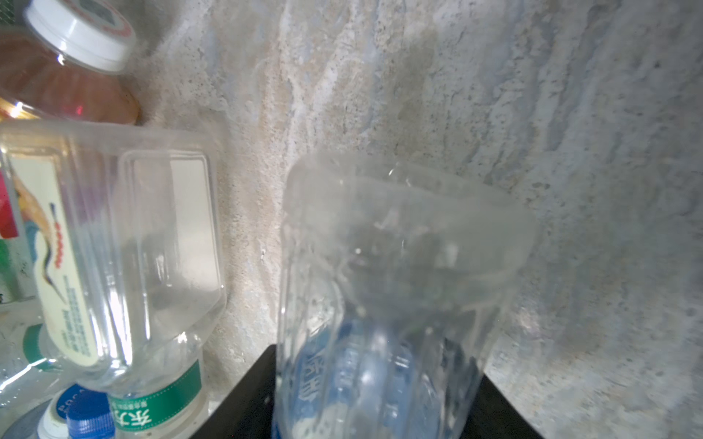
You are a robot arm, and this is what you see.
**Question:** What is the Euclidean distance between the spot at (x=447, y=108) and the spot at (x=644, y=242), in millimeters?
**Answer:** 80

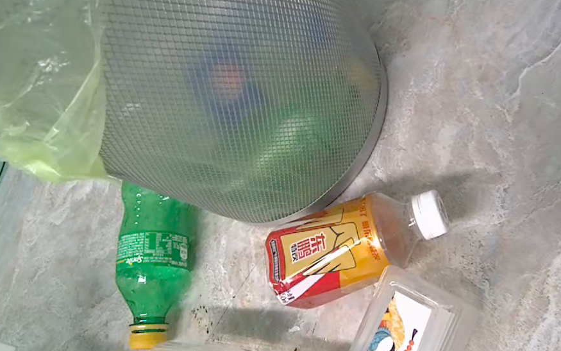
**Question:** What is the Euclidean distance between the spot at (x=511, y=6) and the spot at (x=103, y=342), in millimeters?
**Answer:** 499

